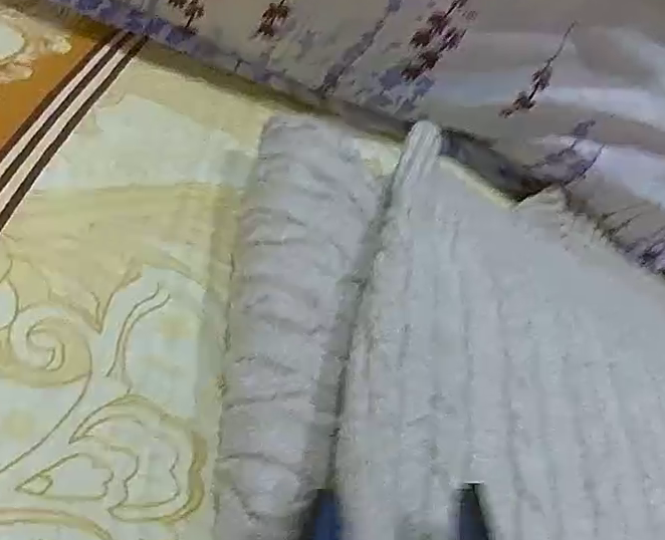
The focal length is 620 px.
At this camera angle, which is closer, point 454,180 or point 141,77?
point 141,77

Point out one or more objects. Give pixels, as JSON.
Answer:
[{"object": "pale grey cable-knit sweater", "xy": [601, 422]}]

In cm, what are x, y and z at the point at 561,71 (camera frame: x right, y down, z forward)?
(10.2, -9.4, 26.0)

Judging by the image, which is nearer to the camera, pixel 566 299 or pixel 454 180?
pixel 566 299

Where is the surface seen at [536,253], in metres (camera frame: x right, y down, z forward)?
(0.085, -0.008, 0.250)

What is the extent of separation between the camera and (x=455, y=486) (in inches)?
5.44

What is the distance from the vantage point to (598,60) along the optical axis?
0.846 ft

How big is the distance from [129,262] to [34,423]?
0.187 ft

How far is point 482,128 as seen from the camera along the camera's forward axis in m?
0.280

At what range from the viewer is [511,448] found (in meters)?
0.156

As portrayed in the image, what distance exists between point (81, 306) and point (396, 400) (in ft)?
0.272

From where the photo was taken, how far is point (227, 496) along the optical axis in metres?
0.125

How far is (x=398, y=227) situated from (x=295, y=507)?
9.7cm

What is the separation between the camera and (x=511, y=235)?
0.249 meters

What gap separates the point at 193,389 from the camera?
0.149 m

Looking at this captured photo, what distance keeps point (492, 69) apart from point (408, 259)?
0.122 meters

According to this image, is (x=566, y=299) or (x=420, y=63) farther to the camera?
(x=420, y=63)

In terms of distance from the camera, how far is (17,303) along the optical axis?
0.461 feet
